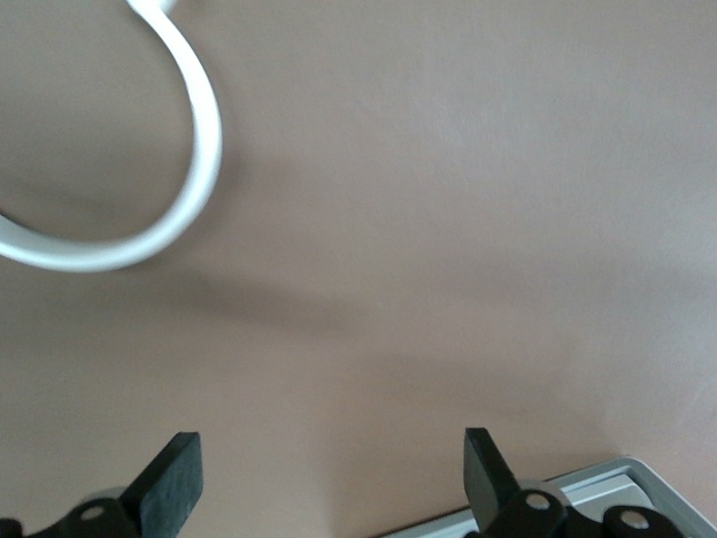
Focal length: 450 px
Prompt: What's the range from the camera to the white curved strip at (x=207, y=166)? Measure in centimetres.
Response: ~25 cm

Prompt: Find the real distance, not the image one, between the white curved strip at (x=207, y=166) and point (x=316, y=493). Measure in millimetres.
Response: ~265 mm

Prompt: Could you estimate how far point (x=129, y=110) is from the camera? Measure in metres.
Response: ~0.25 m

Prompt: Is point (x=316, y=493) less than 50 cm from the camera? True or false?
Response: true

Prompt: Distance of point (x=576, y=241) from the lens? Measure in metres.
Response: ~0.32 m

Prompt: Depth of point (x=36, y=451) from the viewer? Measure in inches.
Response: ~12 in

